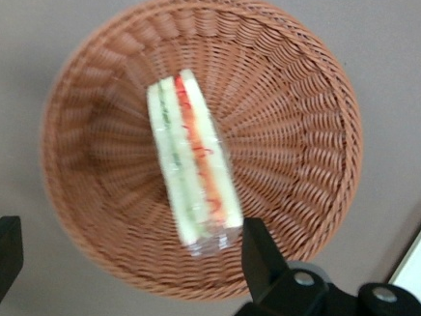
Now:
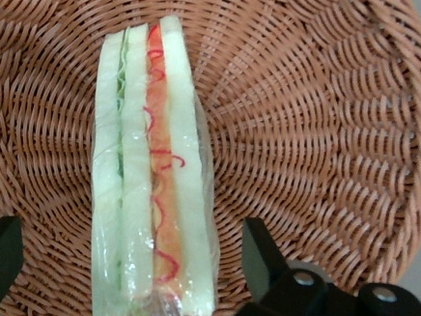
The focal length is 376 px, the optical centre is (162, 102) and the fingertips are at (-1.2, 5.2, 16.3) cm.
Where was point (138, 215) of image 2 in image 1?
[193, 183]
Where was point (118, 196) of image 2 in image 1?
[179, 176]
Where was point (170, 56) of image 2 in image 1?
[191, 93]
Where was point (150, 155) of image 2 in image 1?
[192, 151]
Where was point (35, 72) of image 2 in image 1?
[103, 116]
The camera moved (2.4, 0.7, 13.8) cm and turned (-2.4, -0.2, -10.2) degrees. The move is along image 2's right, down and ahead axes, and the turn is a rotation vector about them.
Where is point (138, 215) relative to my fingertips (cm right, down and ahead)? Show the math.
Same point in image 1: (193, 183)
Lens distortion: small
Corrected for the turn = (193, 183) rotated by (2.4, 0.2, 10.2) degrees = (181, 171)
Shift in y = 171 - 215 = -44 px
Pixels from centre = 171 - 102 = 69 px
Depth = (focal length × move down - pixels from centre × move ahead) / shift = (376 × 0.7 - 69 × 13.8) / (-44) = (263.2 - 952.2) / (-44) = -689 / (-44) = 15.7 cm
Right of the camera = (x - centre x) × depth / focal length = (138 - 162) × 15.7 / 376 = -1.0 cm
Down from the camera = (y - centre y) × depth / focal length = (215 - 102) × 15.7 / 376 = 4.7 cm
Offset = (right, down, depth) - fingertips = (-1.0, 4.7, 15.7) - (-1.2, 5.2, 16.3) = (0.2, -0.5, -0.6) cm
Is that point where the fingertips would close? yes
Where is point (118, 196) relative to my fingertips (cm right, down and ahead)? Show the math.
Same point in image 1: (179, 176)
Lens distortion: small
Corrected for the turn = (179, 176) rotated by (2.4, 0.2, 10.2) degrees = (168, 162)
Shift in x = 168 - 118 = 50 px
Pixels from centre = 168 - 162 = 6 px
Depth = (focal length × move right - pixels from centre × move ahead) / shift = (376 × 2.4 - 6 × 13.8) / 50 = (902.4 - 82.8) / 50 = 819.6 / 50 = 16.4 cm
Right of the camera = (x - centre x) × depth / focal length = (118 - 162) × 16.4 / 376 = -1.9 cm
Down from the camera = (y - centre y) × depth / focal length = (196 - 102) × 16.4 / 376 = 4.1 cm
Offset = (right, down, depth) - fingertips = (-1.9, 4.1, 16.4) - (-1.2, 5.2, 16.3) = (-0.7, -1.1, 0.1) cm
Is that point where the fingertips would close? maybe
